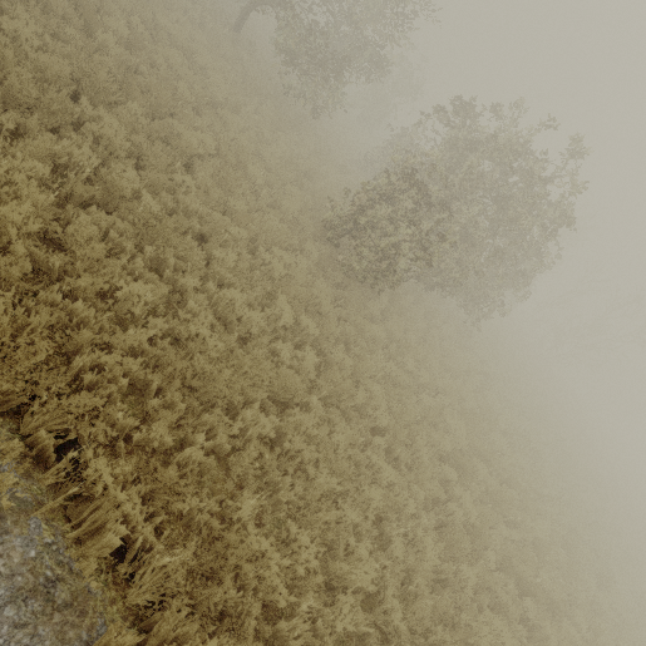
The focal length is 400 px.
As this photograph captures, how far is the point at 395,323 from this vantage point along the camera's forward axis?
1193 centimetres

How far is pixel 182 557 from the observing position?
13.0 ft

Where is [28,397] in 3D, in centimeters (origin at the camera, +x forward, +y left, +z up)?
(387, 275, -71)

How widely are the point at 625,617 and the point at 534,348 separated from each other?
30.2m

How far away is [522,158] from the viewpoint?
14.1 meters

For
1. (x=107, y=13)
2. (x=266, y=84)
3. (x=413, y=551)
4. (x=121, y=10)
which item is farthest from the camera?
(x=266, y=84)

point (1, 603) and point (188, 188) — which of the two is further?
point (188, 188)

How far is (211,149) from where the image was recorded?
33.4 feet

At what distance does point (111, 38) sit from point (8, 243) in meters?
7.22

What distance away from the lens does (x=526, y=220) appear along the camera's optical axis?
13.0m

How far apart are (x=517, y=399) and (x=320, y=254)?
13420 millimetres

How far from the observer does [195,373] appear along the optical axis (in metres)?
5.62

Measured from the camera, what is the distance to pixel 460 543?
23.9ft

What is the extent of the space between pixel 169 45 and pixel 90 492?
14.6m

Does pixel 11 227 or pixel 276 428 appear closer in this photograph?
pixel 11 227

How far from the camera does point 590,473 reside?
21482mm

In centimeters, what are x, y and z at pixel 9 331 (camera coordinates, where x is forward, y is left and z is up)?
(384, 285, -10)

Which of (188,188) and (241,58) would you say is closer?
(188,188)

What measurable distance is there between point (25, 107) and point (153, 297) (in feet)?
12.0

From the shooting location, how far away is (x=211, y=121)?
12.0 m

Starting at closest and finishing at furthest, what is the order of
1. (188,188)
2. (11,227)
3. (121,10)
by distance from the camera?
(11,227) < (188,188) < (121,10)

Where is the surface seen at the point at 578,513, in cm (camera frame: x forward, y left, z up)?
(1434, -979, -729)
